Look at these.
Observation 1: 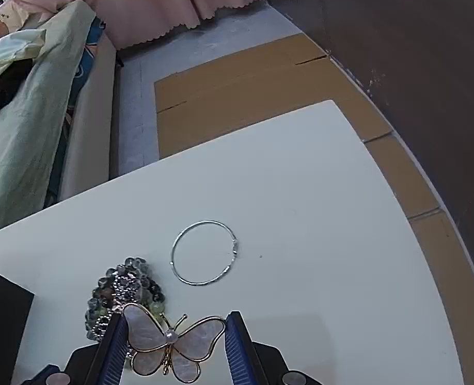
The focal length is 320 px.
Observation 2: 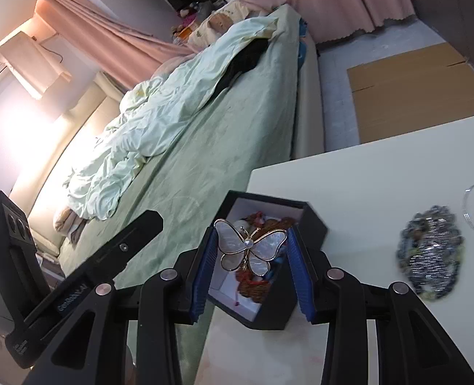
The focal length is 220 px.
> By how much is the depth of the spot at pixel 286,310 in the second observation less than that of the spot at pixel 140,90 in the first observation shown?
113.3 cm
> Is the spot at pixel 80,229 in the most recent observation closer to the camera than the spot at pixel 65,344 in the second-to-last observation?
No
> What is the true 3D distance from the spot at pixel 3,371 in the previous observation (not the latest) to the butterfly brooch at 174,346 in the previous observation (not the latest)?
20.5 cm
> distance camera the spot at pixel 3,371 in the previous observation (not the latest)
18.8 cm
